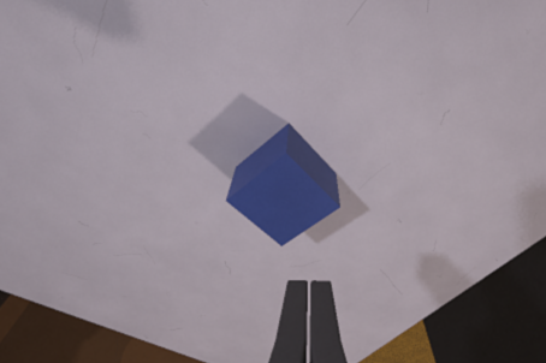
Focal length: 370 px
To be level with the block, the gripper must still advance 9 centimeters.
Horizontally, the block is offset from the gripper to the left.
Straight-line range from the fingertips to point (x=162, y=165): 17 centimeters.
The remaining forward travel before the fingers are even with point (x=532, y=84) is 13 centimeters.
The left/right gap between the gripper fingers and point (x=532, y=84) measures 13 centimeters right.
